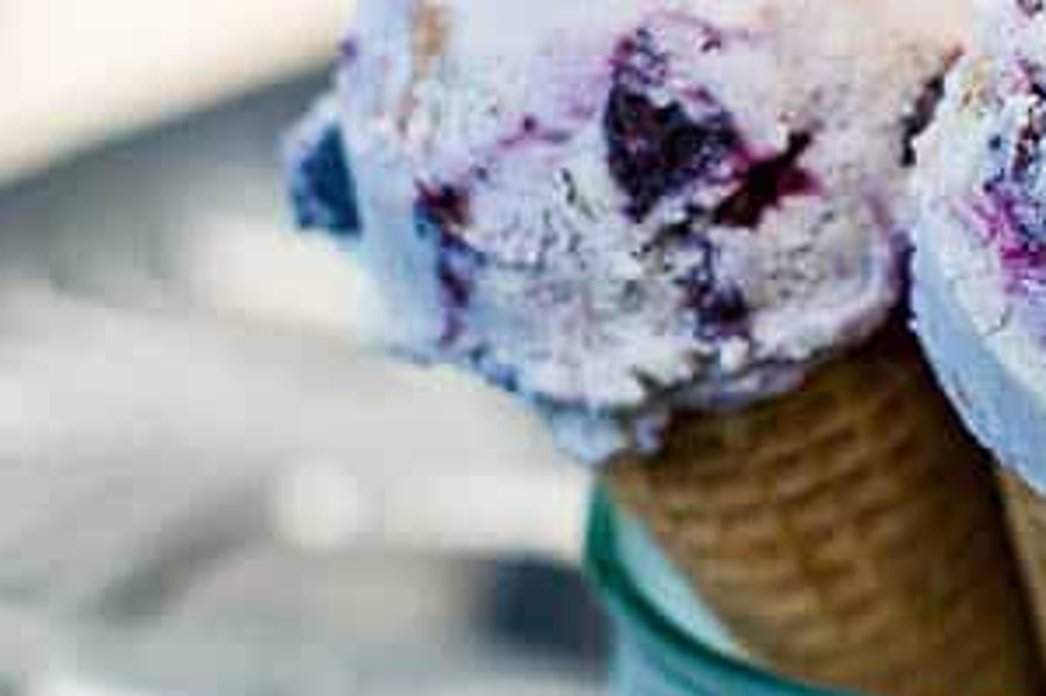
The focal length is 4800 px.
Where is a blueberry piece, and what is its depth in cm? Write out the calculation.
Pixel: (662, 127)
Opposite edges: (624, 40), (683, 190)
Size in the image = sqrt((683 - 624)^2 + (190 - 40)^2) = 161 px
Physical size ≈ 1.5 cm
Depth = focal length * physical size / size in the image = 4800 * 1.5 / 161 = 44.7 cm
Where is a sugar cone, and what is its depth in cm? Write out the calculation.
Pixel: (844, 533)
Opposite edges: (676, 424), (1037, 659)
Size in the image = sqrt((1037 - 676)^2 + (659 - 424)^2) = 431 px
Physical size ≈ 4.2 cm
Depth = focal length * physical size / size in the image = 4800 * 4.2 / 431 = 46.8 cm
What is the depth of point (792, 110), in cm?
44.5
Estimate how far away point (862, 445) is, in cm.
46.4
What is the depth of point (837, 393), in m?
0.460
